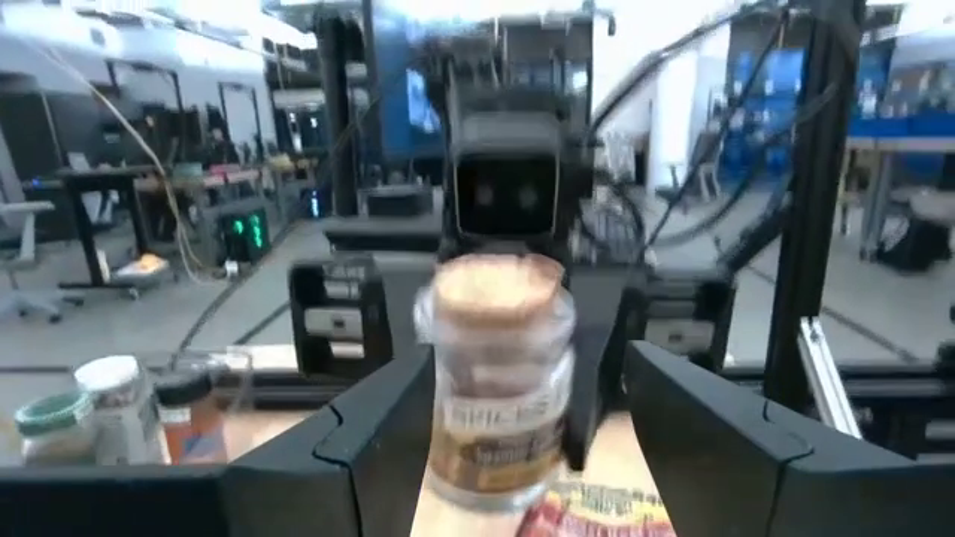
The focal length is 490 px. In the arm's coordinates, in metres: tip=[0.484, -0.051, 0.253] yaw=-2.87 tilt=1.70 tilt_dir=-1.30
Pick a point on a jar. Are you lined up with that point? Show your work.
Jar: at (497, 372)
Where the gripper would land, going straight down: (526, 377)
Gap right in the image ≈ -0.006 m
Gap up in the image ≈ 0.003 m
Image right, in the arm's axes = (cos(yaw), sin(yaw)) = (cos(-2.87), sin(-2.87)) = (-0.963, -0.268)
Image up, in the arm's axes = (-sin(yaw), cos(yaw)) = (0.268, -0.963)
Move = gap right · image right + gap up · image up = -0.006 · (-0.963, -0.268) + 0.003 · (0.268, -0.963) = (0.007, -0.001) m
Target = tip + move = (0.484, -0.051) + (0.007, -0.001) = (0.491, -0.052) m
Length of the move = √(0.007² + (-0.001)²) = 0.007 m
Lined up (within 0.02 m)? 0.007 < 0.02, so yes
